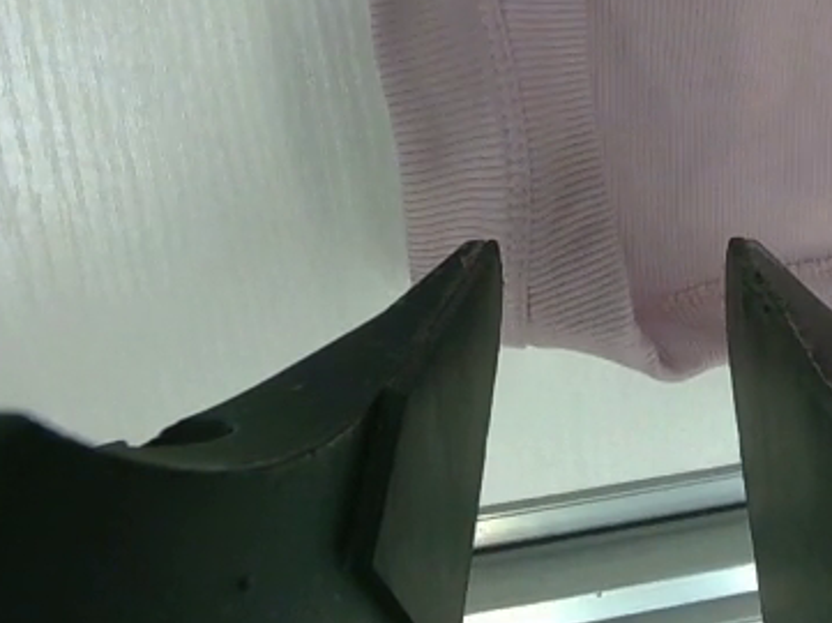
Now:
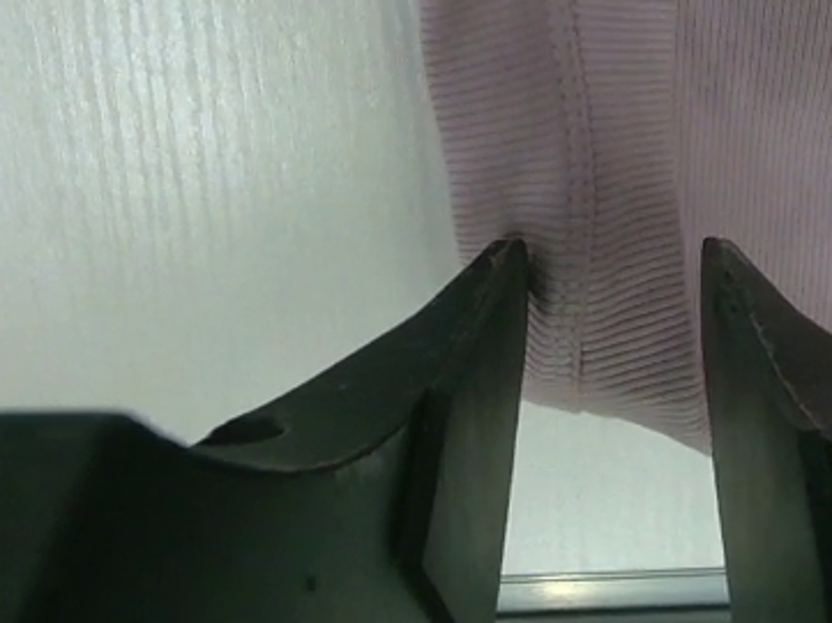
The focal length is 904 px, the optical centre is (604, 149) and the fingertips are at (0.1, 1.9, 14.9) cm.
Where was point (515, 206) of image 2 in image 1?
[459, 172]
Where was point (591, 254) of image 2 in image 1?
[530, 207]
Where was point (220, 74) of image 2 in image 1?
[165, 71]
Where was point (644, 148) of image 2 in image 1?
[570, 112]
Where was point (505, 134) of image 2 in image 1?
[448, 106]
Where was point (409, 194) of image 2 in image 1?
[347, 169]
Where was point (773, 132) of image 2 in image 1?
[670, 88]
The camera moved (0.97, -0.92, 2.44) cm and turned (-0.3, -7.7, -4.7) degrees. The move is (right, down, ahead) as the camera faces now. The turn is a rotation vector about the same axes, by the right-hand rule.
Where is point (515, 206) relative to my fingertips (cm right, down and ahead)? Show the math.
Match in image 1: (459, 172)
Lens distortion: small
With the camera's turn undone = (459, 172) rotated by (0.3, 7.7, 4.7) degrees = (580, 160)
Shift in x = 580 - 515 = 65 px
Pixels from centre = 580 - 604 = -24 px
Depth = (focal length · move right - pixels from centre · move ahead) / shift = (904 · 0.97 - (-24) · 2.44) / 65 = (876.88 - (-58.56)) / 65 = 935.44 / 65 = 14.4 cm
Right of the camera = (x - centre x) · depth / focal length = (515 - 604) · 14.4 / 904 = -1.4 cm
Down from the camera = (y - centre y) · depth / focal length = (206 - 149) · 14.4 / 904 = 0.9 cm
From the fingertips = (right, down, depth) - fingertips = (-1.4, 0.9, 14.4) - (0.1, 1.9, 14.9) = (-1.5, -1.0, -0.5) cm
Between the fingers? maybe
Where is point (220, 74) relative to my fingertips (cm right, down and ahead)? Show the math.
Match in image 1: (165, 71)
Lens distortion: small
With the camera's turn undone = (165, 71) rotated by (0.3, 7.7, 4.7) degrees = (314, 41)
Shift in x = 314 - 220 = 94 px
Pixels from centre = 314 - 604 = -290 px
Depth = (focal length · move right - pixels from centre · move ahead) / shift = (904 · 0.97 - (-290) · 2.44) / 94 = (876.88 - (-707.6)) / 94 = 1584.48 / 94 = 16.9 cm
Right of the camera = (x - centre x) · depth / focal length = (220 - 604) · 16.9 / 904 = -7.2 cm
Down from the camera = (y - centre y) · depth / focal length = (74 - 149) · 16.9 / 904 = -1.4 cm
From the fingertips = (right, down, depth) - fingertips = (-7.2, -1.4, 16.9) - (0.1, 1.9, 14.9) = (-7.3, -3.3, 2.0) cm
Between the fingers? no
